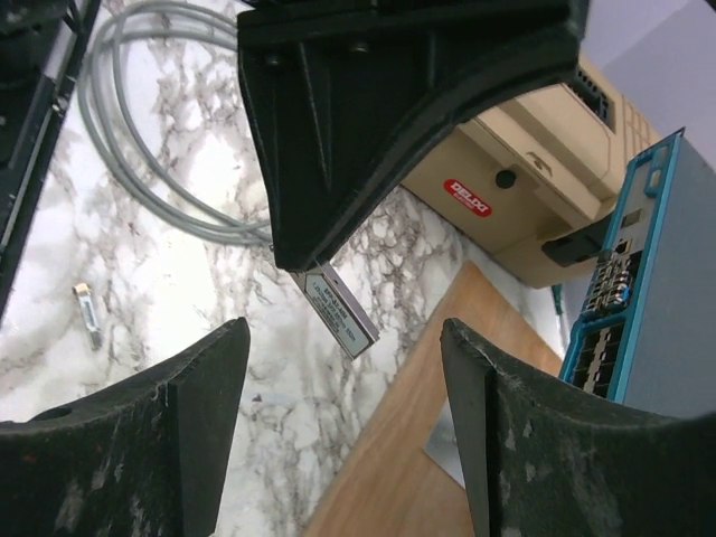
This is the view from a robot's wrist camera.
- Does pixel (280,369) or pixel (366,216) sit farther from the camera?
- Pixel (280,369).
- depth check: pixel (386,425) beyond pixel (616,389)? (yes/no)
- Yes.
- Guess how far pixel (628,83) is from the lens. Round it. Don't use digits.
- Twenty-eight inches.
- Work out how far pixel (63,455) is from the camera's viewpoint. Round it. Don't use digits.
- Two inches.
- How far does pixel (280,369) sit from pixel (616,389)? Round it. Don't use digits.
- Twelve inches.
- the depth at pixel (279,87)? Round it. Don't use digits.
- Six inches.
